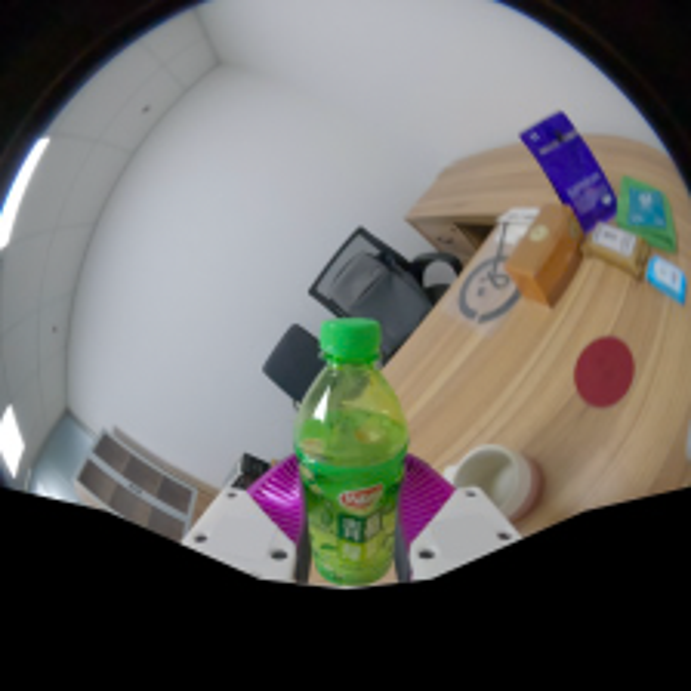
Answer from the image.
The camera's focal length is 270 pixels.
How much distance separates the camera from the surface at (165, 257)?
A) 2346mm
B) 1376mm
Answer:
B) 1376mm
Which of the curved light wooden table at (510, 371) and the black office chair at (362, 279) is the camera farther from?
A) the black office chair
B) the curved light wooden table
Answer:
A) the black office chair
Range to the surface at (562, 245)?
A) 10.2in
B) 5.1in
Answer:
A) 10.2in
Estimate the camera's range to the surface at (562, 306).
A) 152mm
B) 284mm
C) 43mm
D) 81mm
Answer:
B) 284mm
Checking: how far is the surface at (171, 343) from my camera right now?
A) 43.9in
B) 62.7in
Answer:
B) 62.7in
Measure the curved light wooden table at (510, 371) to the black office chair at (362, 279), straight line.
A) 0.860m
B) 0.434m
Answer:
A) 0.860m
